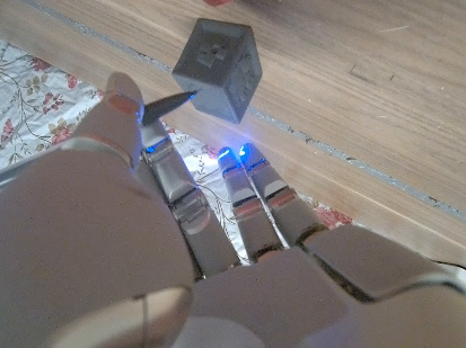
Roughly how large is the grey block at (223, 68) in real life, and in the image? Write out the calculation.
Real size ≈ 7.1 cm
Opposite edges: (184, 49), (256, 84)
Size in pixels = sqrt((256 - 184)^2 + (84 - 49)^2) = 80 px
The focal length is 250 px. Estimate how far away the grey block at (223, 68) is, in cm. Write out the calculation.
Distance = focal length * real size / size in pixels = 250 * 7.1 / 80 = 22.2 cm
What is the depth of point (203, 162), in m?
0.596
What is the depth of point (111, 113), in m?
0.092
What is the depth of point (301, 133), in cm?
32.4
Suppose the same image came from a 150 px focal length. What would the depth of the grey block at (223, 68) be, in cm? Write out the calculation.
Distance = focal length * real size / size in pixels = 150 * 7.1 / 80 = 13.3 cm
